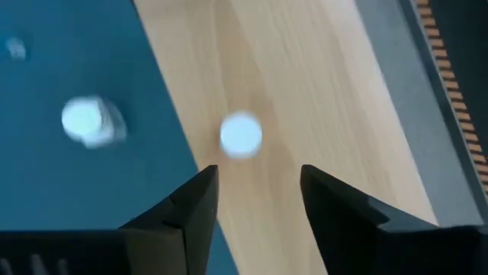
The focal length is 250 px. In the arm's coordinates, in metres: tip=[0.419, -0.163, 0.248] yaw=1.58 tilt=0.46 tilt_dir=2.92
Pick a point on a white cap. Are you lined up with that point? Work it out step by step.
White cap: at (241, 135)
Spot straight below the gripper: (241, 167)
Offset right in the picture ≈ 0.000 m
Offset up in the picture ≈ 0.027 m
Picture right, in the arm's axes = (cos(yaw), sin(yaw)) = (cos(1.58), sin(1.58)) = (-0.009, 1.000)
Picture up, in the arm's axes = (-sin(yaw), cos(yaw)) = (-1.000, -0.009)
Move = offset right · picture right + offset up · picture up = 0.000 · (-0.009, 1.000) + 0.027 · (-1.000, -0.009) = (-0.027, 0.000) m
Target = tip + move = (0.419, -0.163) + (-0.027, 0.000) = (0.392, -0.163) m
Length of the move = √((-0.027)² + 0.000²) = 0.027 m
Lined up (within 0.02 m)? 0.027 ≥ 0.02, so no
